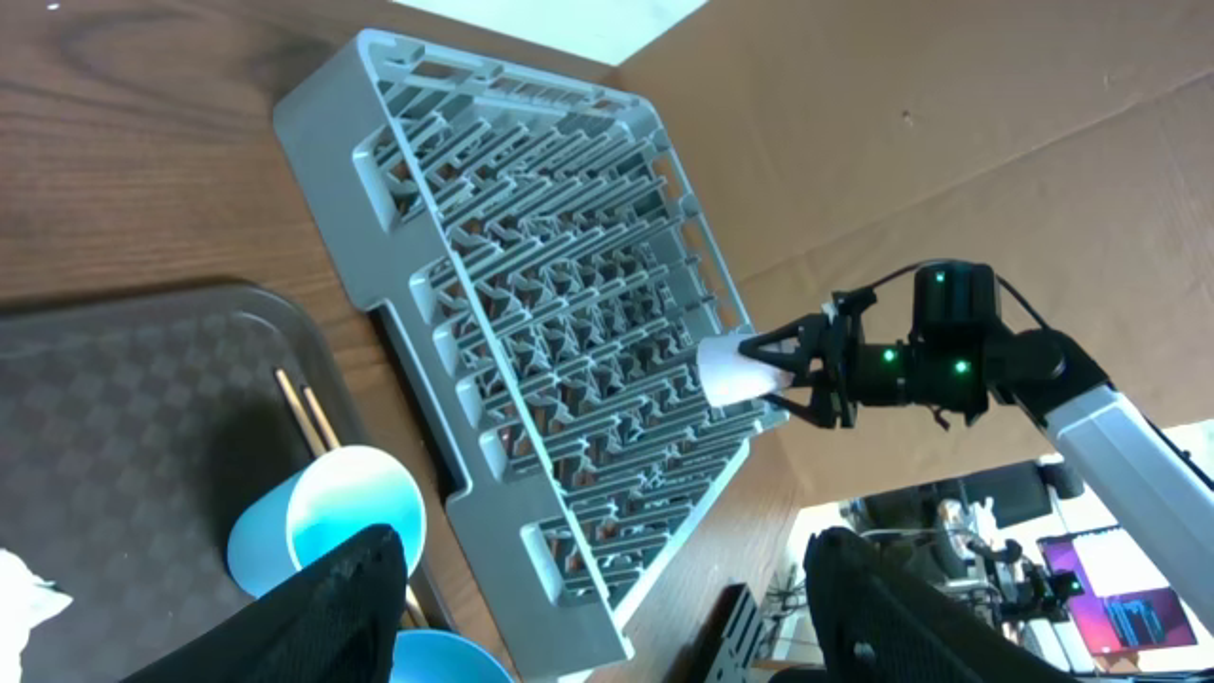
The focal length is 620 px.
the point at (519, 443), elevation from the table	8.3 centimetres
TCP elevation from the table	31.3 centimetres
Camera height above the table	37.5 centimetres
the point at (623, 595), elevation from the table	3.1 centimetres
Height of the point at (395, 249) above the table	6.0 centimetres
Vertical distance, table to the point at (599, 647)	8.1 centimetres
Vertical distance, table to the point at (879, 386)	26.0 centimetres
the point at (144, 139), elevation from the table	0.0 centimetres
